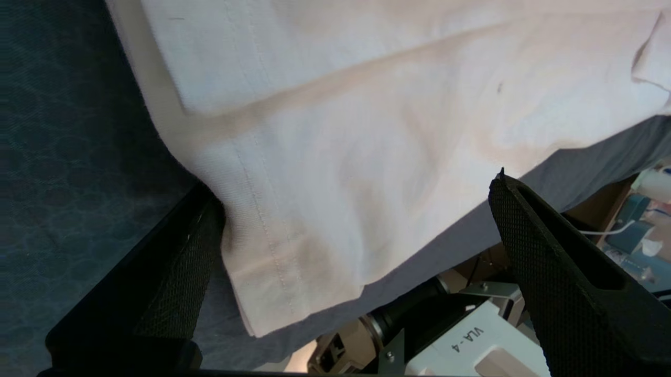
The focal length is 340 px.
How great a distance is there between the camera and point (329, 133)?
0.400 ft

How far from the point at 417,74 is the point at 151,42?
9.6 centimetres

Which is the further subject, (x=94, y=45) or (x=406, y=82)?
(x=406, y=82)

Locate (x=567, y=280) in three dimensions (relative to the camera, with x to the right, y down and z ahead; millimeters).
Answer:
(51, 19, 75)

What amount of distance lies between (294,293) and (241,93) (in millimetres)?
87

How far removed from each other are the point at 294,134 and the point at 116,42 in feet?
0.17

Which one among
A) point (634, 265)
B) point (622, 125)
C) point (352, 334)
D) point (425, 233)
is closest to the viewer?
point (425, 233)

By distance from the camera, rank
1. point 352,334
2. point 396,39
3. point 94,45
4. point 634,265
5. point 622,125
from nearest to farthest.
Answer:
point 94,45, point 396,39, point 622,125, point 352,334, point 634,265

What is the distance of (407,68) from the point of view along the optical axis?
13.1 cm

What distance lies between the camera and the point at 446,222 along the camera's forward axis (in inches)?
7.96

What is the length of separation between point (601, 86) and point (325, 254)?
264 mm

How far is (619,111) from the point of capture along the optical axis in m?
0.29

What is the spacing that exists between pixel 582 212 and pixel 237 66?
1.41m

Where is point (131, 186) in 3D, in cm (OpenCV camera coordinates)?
(-5.9, -0.2, 9.9)

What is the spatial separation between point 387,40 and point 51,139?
3.94 inches

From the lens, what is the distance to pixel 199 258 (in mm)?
91

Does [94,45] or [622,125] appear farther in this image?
[622,125]

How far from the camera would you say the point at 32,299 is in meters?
0.09

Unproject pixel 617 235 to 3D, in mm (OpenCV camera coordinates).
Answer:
(952, 139, 1142)

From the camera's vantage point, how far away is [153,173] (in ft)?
0.33

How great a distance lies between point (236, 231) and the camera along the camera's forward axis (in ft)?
0.38

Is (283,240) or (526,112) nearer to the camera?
(283,240)

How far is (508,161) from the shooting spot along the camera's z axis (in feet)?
0.73
